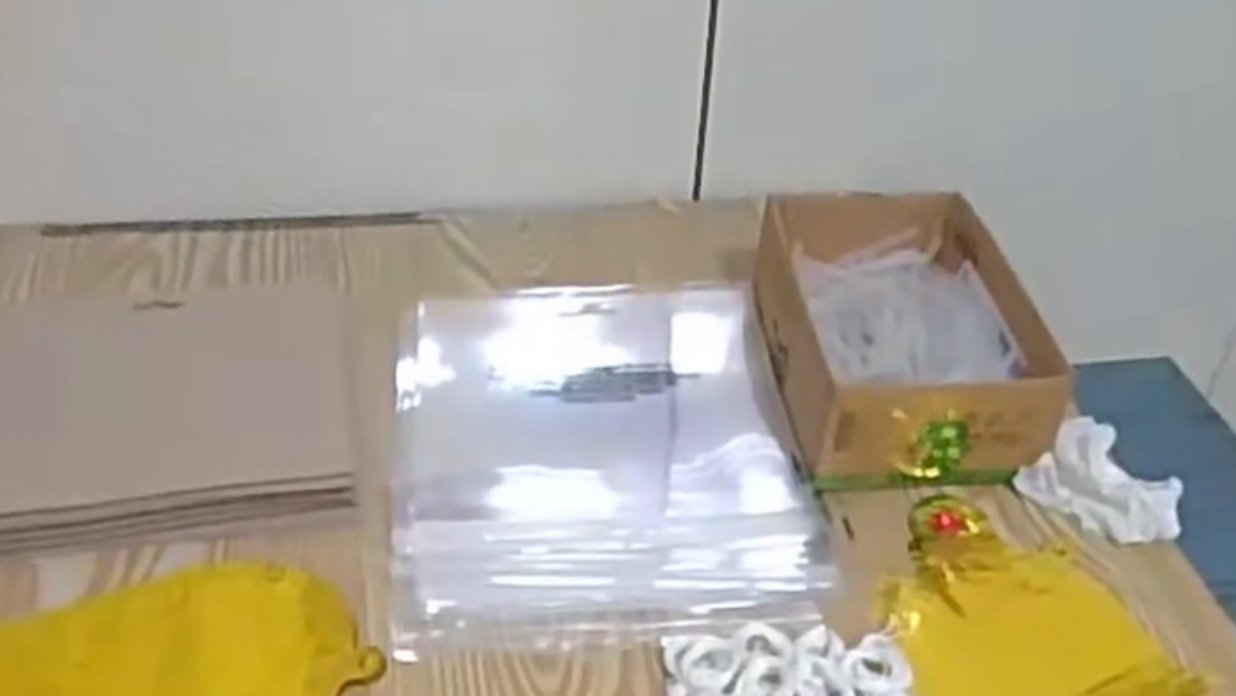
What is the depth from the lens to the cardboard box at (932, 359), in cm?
71.7
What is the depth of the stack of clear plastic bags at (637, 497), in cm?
67.3
